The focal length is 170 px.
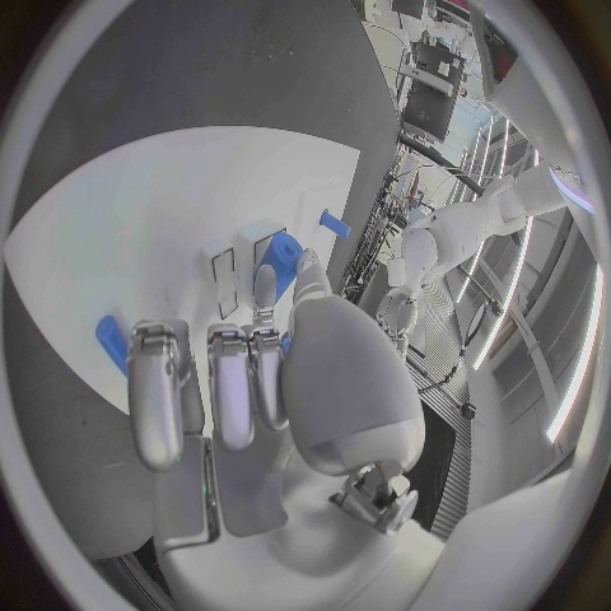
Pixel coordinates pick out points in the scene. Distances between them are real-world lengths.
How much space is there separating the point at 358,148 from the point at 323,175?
4.58 inches

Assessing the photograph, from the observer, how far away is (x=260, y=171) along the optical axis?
0.382 feet

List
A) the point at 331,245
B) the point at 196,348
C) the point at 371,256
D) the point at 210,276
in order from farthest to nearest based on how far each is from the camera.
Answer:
the point at 371,256
the point at 331,245
the point at 196,348
the point at 210,276

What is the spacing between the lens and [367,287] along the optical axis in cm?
94.0

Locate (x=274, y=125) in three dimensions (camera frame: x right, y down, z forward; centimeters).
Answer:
(-2.0, -11.1, 10.4)

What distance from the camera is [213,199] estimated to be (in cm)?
9.7

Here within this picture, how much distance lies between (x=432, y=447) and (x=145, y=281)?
1.716 meters

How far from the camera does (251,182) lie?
11.5cm

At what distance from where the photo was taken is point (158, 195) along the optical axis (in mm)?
67

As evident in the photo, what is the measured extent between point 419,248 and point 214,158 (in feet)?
1.120

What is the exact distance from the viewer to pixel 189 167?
7.4 centimetres

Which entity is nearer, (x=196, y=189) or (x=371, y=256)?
(x=196, y=189)

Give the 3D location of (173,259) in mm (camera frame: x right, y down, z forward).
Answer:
(-81, -23, 91)

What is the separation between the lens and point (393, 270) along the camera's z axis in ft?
0.999

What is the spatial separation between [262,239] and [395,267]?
274mm

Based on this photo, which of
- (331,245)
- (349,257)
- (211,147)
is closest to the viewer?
(211,147)

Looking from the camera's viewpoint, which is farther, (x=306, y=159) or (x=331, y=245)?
(x=331, y=245)

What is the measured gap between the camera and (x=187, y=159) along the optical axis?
7.1cm

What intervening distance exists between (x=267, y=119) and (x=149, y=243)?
105 mm

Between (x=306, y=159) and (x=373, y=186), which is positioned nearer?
(x=306, y=159)

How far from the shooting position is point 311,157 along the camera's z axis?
0.508ft

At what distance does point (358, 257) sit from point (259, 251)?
0.626 meters

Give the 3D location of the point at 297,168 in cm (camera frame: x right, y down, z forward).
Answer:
(-0.3, -10.6, 14.7)
